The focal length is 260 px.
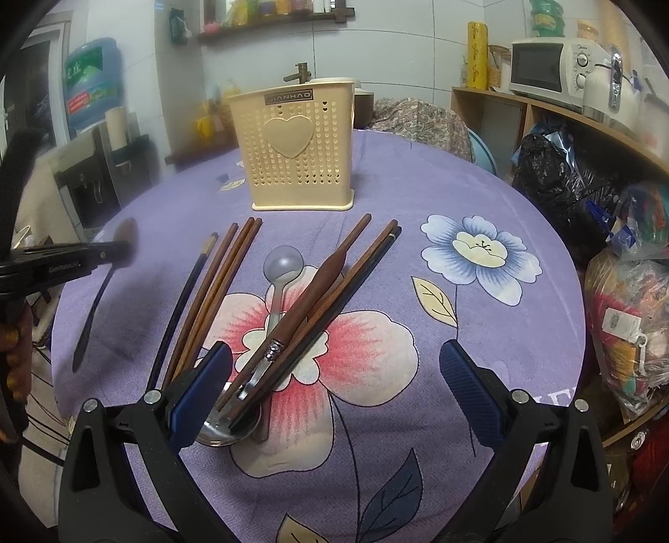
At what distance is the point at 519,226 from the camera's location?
0.270 meters

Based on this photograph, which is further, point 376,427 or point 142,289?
point 142,289

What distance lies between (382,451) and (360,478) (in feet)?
0.065

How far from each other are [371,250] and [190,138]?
1174 mm

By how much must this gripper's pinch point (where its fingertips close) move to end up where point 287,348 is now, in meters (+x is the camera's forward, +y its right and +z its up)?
(0.028, -0.031, -0.014)

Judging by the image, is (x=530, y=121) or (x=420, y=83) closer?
(x=530, y=121)

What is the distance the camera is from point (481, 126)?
1.057 m

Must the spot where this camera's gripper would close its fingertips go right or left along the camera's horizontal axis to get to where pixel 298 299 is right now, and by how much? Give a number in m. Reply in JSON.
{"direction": "left", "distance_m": 0.028}

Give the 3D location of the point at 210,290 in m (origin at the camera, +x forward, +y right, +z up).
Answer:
(0.205, -0.109, -0.018)

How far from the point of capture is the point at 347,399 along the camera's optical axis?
138mm

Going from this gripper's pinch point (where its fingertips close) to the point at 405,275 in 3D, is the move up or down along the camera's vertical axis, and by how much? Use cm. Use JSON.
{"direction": "up", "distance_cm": 3.1}

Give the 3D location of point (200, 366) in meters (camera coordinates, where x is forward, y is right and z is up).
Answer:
(0.083, -0.051, -0.037)

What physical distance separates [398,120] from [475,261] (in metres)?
0.706

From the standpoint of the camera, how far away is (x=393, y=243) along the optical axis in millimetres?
252

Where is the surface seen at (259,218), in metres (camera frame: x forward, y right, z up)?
(0.290, -0.089, 0.060)

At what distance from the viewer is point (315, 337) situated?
0.559 feet

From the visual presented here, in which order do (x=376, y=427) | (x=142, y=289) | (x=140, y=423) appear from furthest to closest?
(x=142, y=289) > (x=376, y=427) > (x=140, y=423)

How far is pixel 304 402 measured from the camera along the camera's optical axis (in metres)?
0.138

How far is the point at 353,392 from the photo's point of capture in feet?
0.465

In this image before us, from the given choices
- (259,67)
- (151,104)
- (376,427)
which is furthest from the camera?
(259,67)

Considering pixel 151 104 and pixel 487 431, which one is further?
pixel 151 104

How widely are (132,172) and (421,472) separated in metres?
1.207

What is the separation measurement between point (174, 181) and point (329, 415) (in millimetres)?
560

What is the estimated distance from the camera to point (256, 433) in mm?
121

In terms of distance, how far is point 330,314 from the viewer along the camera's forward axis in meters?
0.185

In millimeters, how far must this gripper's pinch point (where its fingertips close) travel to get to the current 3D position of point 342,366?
37

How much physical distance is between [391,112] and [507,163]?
0.606m
